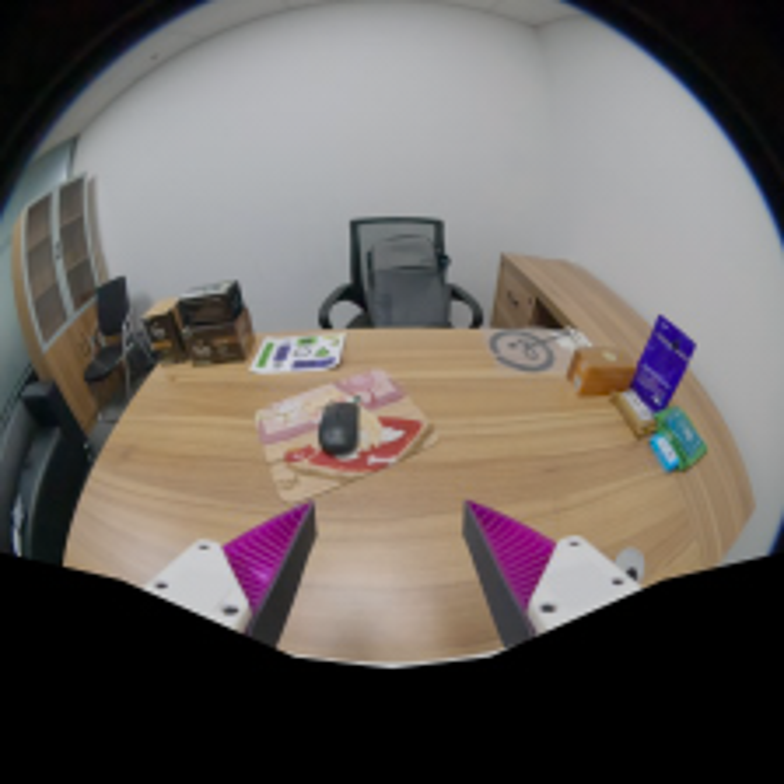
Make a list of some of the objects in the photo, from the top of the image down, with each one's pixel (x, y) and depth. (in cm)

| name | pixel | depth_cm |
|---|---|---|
| black office chair | [386, 253] | 118.3 |
| black backpack | [407, 274] | 118.6 |
| black box | [222, 302] | 53.5 |
| wooden cabinet | [519, 302] | 118.2 |
| brown cardboard box | [162, 327] | 55.3 |
| brown cardboard box | [218, 341] | 58.2 |
| white paper sheet | [278, 355] | 64.3 |
| brown cardboard box | [593, 369] | 49.8 |
| brown cardboard box | [638, 418] | 44.5 |
| black computer mouse | [341, 421] | 45.7 |

